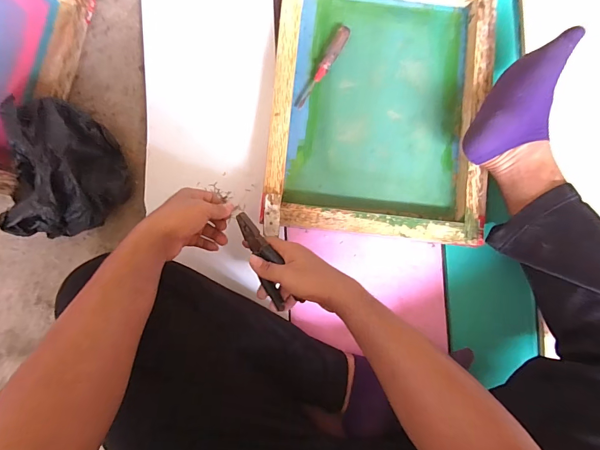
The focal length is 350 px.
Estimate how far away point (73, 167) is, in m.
0.482
